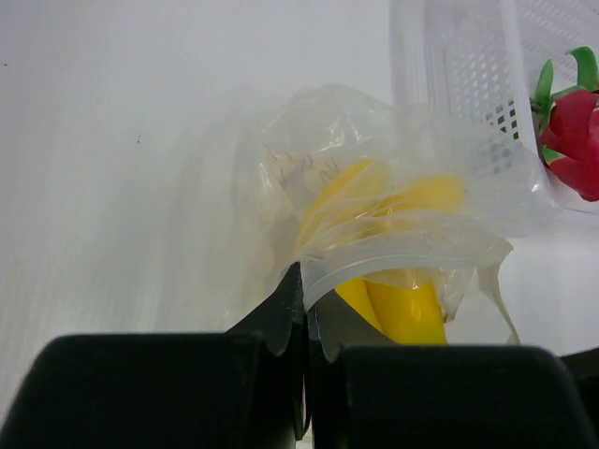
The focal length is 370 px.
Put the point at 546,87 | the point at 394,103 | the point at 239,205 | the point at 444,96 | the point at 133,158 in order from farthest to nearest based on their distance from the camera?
the point at 546,87, the point at 444,96, the point at 394,103, the point at 239,205, the point at 133,158

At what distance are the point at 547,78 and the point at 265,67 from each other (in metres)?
0.38

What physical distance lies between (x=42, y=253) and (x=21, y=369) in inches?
2.56

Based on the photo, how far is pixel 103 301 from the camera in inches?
8.84

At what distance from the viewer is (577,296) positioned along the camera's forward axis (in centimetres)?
44.4

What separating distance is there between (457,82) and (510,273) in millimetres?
214

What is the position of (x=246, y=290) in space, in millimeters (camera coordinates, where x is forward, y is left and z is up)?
(266, 42, -47)

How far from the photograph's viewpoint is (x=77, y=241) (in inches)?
8.82

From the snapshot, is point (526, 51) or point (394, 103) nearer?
point (394, 103)

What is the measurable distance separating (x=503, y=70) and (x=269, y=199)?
0.734 feet

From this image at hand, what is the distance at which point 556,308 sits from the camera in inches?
16.62

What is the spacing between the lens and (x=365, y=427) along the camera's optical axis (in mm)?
30

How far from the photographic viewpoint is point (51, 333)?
0.690 feet

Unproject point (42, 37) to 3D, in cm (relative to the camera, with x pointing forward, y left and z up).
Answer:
(23.6, 17.1, 12.2)

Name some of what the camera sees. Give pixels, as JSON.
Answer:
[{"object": "zip-top bag", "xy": [393, 187]}]

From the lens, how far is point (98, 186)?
0.771ft

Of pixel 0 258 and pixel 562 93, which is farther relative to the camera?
pixel 562 93

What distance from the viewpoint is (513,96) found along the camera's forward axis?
0.948 feet
